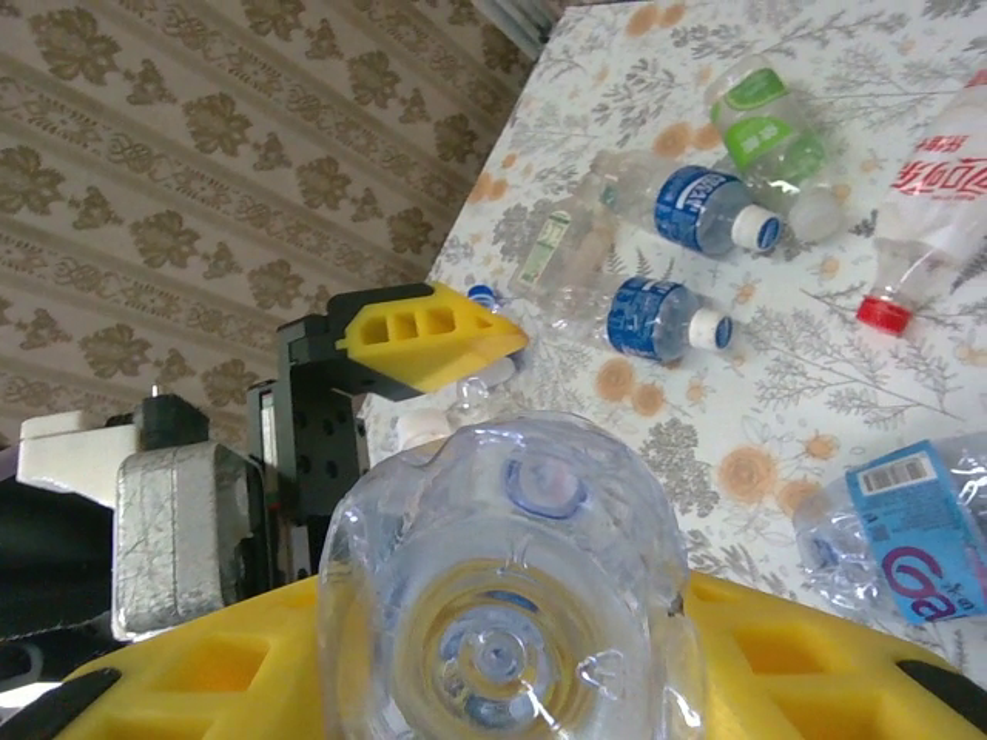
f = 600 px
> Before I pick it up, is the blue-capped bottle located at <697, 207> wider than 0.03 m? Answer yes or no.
Yes.
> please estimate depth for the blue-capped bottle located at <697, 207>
0.459 m.
